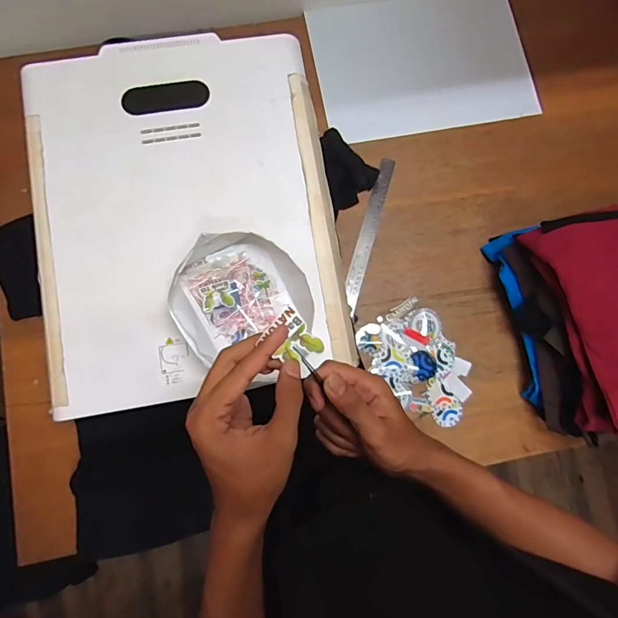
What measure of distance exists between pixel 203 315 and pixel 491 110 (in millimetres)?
748

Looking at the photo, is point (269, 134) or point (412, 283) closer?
point (269, 134)

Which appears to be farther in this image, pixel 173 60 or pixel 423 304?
pixel 423 304

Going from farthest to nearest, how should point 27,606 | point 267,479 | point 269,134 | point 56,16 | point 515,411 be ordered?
point 27,606 → point 56,16 → point 515,411 → point 269,134 → point 267,479

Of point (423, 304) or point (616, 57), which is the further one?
point (616, 57)

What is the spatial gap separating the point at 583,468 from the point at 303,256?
59.32 inches

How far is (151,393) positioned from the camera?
1.723 ft

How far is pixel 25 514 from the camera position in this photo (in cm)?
64.4

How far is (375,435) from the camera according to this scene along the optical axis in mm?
332

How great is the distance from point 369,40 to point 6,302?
925 mm

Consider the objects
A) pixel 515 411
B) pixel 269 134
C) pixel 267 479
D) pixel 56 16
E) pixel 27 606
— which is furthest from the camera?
pixel 27 606

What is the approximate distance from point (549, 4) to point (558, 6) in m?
0.02

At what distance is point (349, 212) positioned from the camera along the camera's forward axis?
0.75 meters

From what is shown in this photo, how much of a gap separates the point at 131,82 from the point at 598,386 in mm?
804

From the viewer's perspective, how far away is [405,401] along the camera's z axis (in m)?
0.70

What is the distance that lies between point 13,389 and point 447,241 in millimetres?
782

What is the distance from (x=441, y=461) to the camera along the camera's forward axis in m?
0.36

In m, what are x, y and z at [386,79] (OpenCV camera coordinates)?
(0.182, -0.542, 0.961)

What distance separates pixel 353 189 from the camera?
0.74 m

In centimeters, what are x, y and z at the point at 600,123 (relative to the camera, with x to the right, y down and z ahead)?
(55.8, -35.5, 77.8)

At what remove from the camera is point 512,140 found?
0.78 meters

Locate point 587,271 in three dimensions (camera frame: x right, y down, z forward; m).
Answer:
(0.419, -0.056, 0.612)

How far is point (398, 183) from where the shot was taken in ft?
2.48
